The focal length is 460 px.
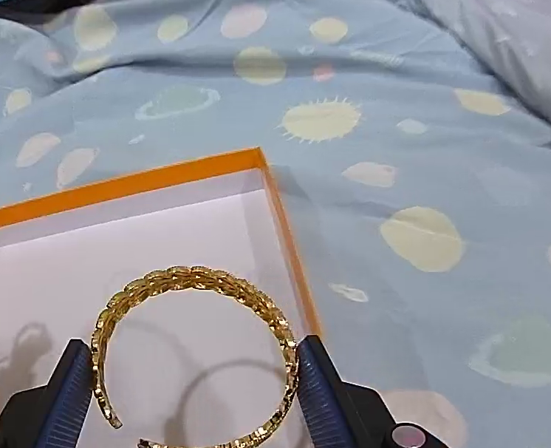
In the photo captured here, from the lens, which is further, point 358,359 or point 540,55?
point 540,55

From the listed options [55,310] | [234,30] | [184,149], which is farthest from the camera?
[234,30]

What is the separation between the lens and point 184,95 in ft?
1.273

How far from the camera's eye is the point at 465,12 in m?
0.408

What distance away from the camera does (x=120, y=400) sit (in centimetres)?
19.1

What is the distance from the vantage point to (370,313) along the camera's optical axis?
0.704 ft

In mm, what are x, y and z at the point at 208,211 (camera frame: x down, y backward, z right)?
(-8, -276, -40)

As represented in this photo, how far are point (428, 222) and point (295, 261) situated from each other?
0.092 meters

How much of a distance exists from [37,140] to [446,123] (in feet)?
1.115

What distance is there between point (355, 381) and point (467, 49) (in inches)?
13.74

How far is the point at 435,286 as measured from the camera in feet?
0.729

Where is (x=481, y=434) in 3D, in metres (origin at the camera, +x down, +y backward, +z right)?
(0.085, -0.164, 0.089)

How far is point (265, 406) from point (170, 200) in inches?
5.73

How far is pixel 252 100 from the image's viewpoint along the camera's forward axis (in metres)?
0.376

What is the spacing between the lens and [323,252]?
0.246 m

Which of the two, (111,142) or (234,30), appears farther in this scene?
(234,30)

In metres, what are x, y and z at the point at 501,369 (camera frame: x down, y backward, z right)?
(0.064, -0.185, 0.105)

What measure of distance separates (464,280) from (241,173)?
142 mm

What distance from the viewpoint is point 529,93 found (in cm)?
32.2

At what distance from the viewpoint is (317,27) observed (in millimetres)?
404

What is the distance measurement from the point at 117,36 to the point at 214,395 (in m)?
0.402

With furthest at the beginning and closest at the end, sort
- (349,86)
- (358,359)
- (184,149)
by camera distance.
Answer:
(349,86)
(184,149)
(358,359)
